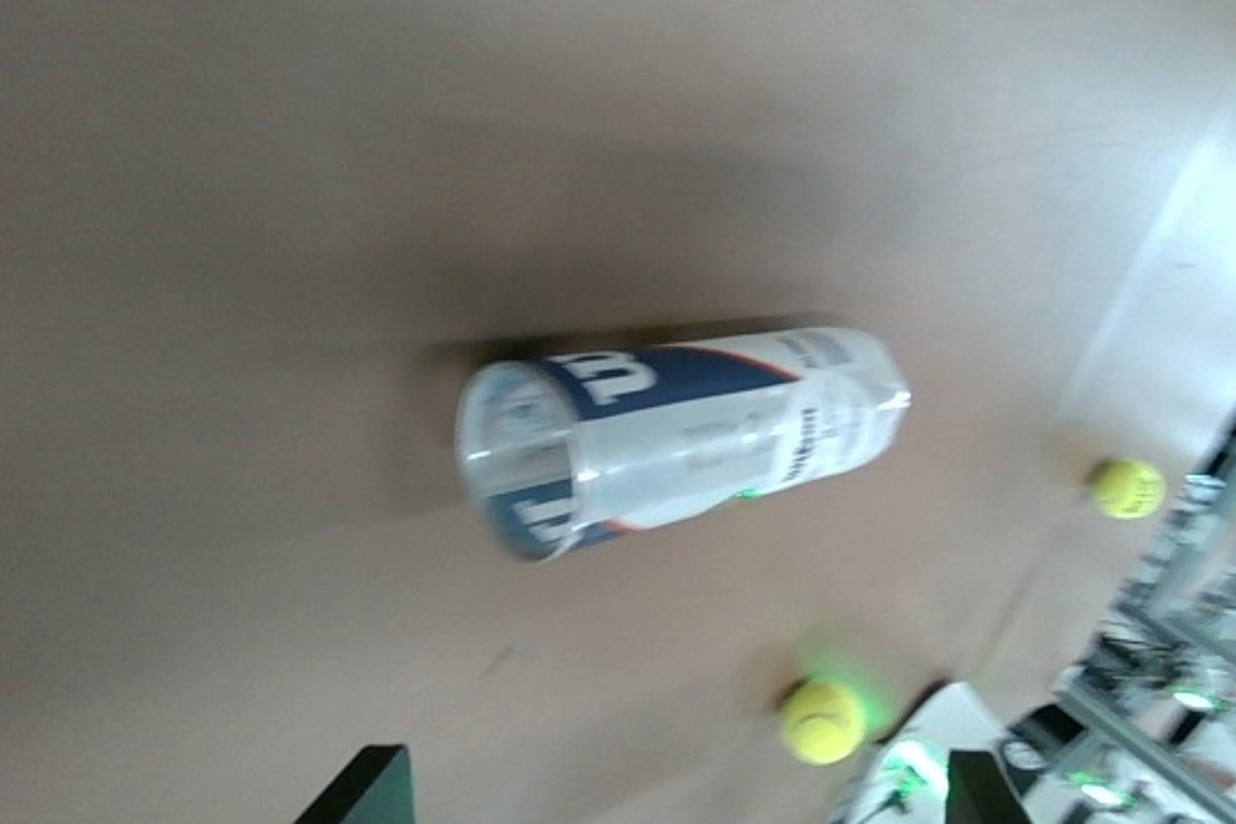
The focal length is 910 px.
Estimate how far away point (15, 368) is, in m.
0.23
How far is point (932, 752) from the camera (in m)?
1.01
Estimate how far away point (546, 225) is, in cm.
32.5
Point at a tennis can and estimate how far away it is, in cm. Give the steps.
Pixel: (680, 436)
Endpoints: (673, 344), (694, 516)
Span in pixels = √((694 - 673)² + (516 - 344)²) = 173 px
Actual span ≈ 7.0 cm
Depth = focal length × actual span / span in pixels = 910 × 7.0 / 173 = 36.8 cm
